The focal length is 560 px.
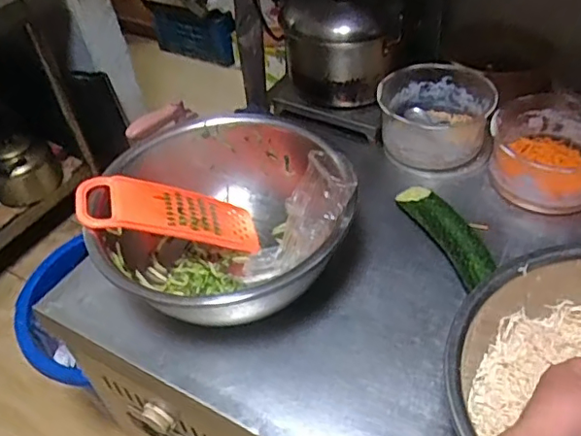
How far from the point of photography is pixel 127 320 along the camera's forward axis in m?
0.714

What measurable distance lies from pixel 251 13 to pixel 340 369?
572 mm

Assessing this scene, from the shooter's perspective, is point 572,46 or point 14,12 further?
point 14,12

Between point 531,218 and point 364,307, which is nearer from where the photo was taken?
point 364,307

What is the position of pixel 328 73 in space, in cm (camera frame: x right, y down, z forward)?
(6.1, -23.0, 89.8)

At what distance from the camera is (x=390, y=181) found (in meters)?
0.861

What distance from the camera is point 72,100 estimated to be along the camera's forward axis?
69.50 inches

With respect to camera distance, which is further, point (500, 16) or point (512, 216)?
point (500, 16)

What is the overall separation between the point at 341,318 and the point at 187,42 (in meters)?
2.271

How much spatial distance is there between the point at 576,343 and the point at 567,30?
0.637 metres

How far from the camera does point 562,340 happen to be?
0.603m

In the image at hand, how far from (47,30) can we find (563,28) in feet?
4.379

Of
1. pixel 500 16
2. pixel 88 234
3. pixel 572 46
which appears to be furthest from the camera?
pixel 572 46

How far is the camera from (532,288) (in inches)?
23.65

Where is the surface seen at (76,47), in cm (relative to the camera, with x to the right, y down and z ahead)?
(-63.8, -51.0, 169.5)

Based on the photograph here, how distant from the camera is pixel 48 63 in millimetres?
1660

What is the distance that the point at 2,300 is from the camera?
1844 millimetres

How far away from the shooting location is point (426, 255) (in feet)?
2.480

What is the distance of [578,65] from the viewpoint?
1.137 meters

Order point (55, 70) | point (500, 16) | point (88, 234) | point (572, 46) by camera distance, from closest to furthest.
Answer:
point (88, 234) → point (500, 16) → point (572, 46) → point (55, 70)

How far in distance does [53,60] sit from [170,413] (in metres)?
1.281

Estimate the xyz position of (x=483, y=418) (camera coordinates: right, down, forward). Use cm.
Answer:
(19.1, 19.8, 55.3)

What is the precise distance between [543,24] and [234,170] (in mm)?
589
